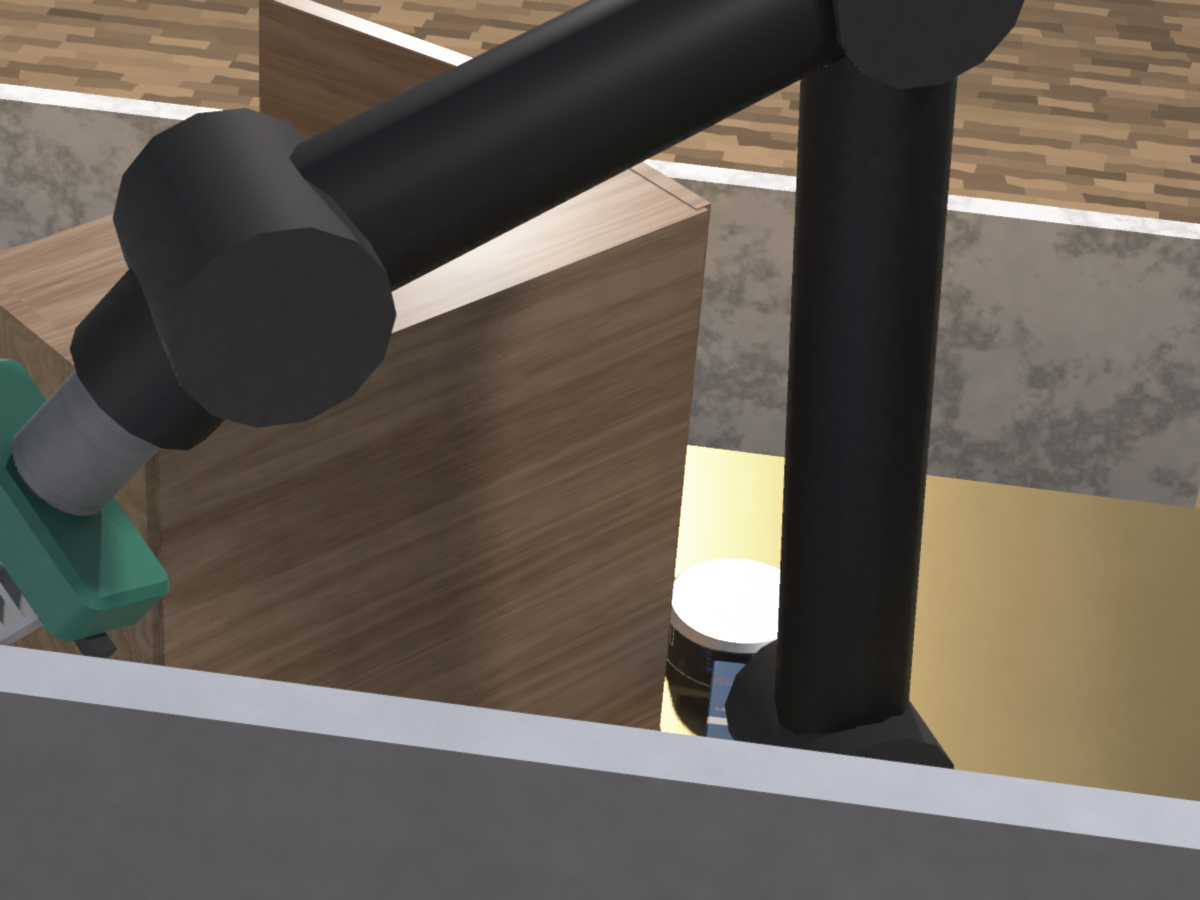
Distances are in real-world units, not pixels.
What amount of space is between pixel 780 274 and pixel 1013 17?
30.06 inches

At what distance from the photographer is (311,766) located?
814 mm

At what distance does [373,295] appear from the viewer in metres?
1.04

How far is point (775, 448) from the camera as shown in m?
1.99

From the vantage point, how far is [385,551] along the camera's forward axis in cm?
135.6

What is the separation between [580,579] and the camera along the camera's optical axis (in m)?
1.47

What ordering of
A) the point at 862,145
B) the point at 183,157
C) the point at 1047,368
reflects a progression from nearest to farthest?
the point at 183,157 → the point at 862,145 → the point at 1047,368

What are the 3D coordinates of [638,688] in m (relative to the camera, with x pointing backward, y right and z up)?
(-1.549, 0.021, -0.127)

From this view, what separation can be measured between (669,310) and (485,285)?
0.12 meters

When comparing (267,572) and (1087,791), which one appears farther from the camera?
(267,572)

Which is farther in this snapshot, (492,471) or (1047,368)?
(1047,368)

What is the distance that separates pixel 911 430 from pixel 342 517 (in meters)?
0.26

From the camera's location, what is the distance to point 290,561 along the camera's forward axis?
1315 mm

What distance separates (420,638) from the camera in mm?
1404

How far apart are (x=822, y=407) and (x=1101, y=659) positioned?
0.46 metres

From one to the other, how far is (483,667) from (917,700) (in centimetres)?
29.1

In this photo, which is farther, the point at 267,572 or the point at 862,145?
the point at 267,572

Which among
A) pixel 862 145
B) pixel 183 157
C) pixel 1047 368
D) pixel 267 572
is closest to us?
pixel 183 157

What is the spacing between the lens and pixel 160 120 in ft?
6.25

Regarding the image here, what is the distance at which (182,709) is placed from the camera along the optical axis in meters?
0.81

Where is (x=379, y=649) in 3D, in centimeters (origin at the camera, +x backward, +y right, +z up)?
(-138.7, -10.5, -9.5)

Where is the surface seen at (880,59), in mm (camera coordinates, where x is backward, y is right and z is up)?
(-1140, 110, 153)

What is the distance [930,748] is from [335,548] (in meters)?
0.30
